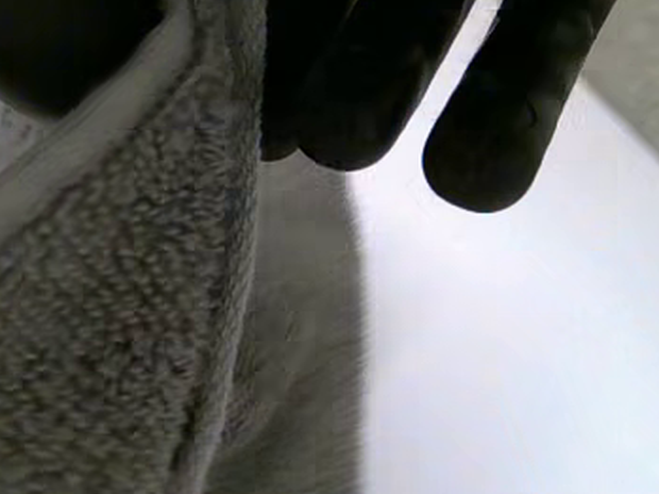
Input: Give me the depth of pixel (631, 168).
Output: Pixel (631, 168) sits about 56 cm away.
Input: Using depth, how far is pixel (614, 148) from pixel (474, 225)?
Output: About 20 cm.
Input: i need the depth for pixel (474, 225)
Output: Roughly 43 cm.
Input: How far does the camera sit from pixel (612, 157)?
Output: About 56 cm from the camera.
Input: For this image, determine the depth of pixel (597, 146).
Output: Its depth is about 56 cm.
